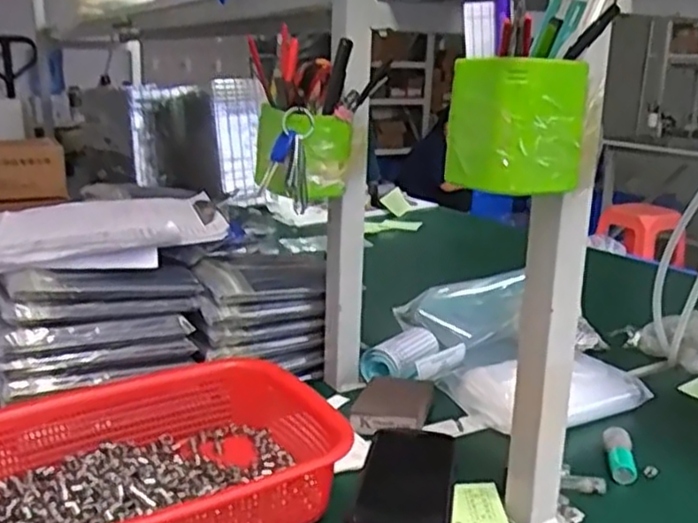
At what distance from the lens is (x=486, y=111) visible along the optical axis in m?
0.452

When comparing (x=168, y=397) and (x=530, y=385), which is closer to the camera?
(x=530, y=385)

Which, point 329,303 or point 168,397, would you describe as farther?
point 329,303

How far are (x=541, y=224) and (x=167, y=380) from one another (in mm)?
373

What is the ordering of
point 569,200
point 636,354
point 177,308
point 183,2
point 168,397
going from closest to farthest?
point 569,200
point 168,397
point 177,308
point 636,354
point 183,2

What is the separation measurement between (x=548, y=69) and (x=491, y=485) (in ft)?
1.196

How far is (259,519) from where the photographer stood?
0.517 m

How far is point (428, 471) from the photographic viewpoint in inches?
24.14

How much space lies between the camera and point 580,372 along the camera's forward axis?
30.04 inches

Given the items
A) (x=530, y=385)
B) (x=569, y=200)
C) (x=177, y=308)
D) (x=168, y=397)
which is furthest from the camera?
(x=177, y=308)

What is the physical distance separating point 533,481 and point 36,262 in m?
0.505

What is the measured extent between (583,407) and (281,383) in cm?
31.4

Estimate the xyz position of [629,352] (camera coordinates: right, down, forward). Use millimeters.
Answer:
(380, 124, 956)

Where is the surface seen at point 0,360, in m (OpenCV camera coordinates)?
(-0.329, 0.094, 0.668)

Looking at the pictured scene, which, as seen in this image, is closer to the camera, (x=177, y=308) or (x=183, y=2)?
(x=177, y=308)

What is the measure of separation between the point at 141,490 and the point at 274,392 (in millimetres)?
207

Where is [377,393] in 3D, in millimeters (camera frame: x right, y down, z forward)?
(30, 142, 760)

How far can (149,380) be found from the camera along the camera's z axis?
659 mm

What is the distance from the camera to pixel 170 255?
77.3 centimetres

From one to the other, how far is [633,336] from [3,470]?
774mm

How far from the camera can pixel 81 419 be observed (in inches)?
24.73

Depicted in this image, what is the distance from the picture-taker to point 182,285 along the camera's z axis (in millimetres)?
758

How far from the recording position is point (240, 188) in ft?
6.722
